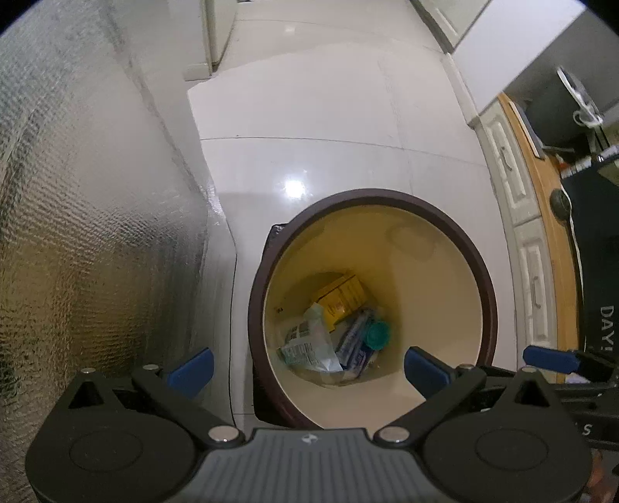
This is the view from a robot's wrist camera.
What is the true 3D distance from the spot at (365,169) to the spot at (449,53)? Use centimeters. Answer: ~96.0 cm
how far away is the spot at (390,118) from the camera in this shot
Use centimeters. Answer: ~89.9 cm
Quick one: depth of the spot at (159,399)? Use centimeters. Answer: ~7.2 cm
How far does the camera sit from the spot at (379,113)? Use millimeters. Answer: ~894 mm
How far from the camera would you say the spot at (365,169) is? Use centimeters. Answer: ~84.1 cm
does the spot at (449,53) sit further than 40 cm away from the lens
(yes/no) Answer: yes
